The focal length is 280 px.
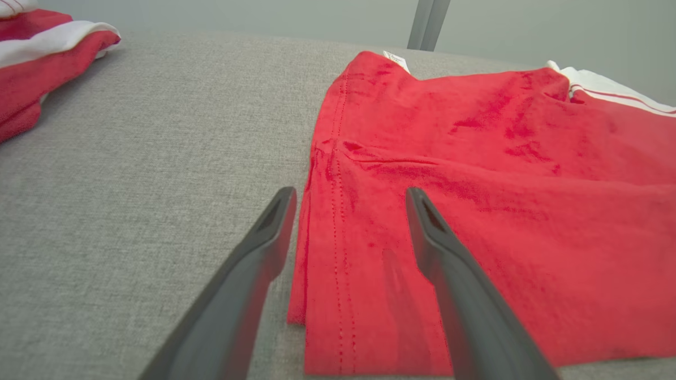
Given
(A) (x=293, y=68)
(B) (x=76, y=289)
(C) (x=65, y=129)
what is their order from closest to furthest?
(B) (x=76, y=289) < (C) (x=65, y=129) < (A) (x=293, y=68)

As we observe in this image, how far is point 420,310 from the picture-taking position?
0.117m

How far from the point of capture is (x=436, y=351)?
10.8 cm

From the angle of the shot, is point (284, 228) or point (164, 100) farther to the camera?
point (164, 100)

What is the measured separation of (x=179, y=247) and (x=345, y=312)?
80 millimetres

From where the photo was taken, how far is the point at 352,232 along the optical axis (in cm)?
13.7

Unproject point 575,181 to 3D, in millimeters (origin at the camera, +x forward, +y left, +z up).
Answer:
(157, -140, 5)

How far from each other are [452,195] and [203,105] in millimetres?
175

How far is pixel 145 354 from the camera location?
0.102 meters

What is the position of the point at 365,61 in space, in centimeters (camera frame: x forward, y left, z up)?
(21.7, -2.2, 10.2)

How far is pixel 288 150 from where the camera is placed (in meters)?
0.172

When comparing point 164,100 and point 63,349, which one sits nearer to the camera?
point 63,349

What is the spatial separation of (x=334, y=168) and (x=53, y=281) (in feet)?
0.447

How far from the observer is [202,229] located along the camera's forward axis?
0.438 feet

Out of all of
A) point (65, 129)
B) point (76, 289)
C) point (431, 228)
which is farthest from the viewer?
point (65, 129)

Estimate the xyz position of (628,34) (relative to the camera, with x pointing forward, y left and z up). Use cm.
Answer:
(56.8, -66.0, 35.2)

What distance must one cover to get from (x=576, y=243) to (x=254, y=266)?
0.514 ft

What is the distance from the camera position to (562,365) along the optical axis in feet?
0.360

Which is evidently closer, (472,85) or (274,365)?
(274,365)

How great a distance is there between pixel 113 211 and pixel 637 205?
0.918 ft

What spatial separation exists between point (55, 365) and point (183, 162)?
103 mm

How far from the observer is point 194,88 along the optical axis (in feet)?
0.682

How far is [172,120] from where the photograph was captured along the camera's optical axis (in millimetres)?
181
